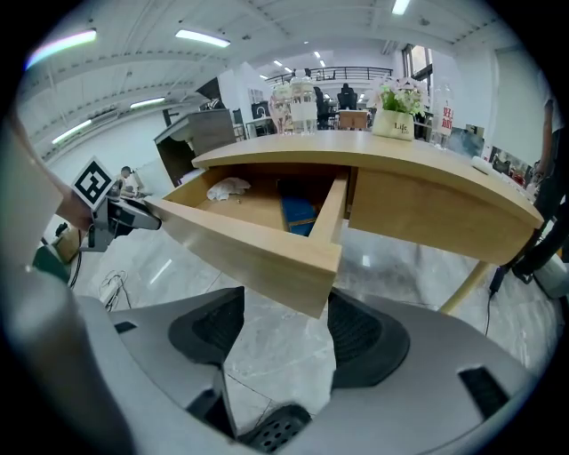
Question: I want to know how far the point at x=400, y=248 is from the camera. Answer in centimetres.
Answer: Approx. 51.0 centimetres.

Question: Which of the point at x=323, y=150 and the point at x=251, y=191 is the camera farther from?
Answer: The point at x=251, y=191.

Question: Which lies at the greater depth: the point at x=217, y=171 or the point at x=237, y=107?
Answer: The point at x=237, y=107.

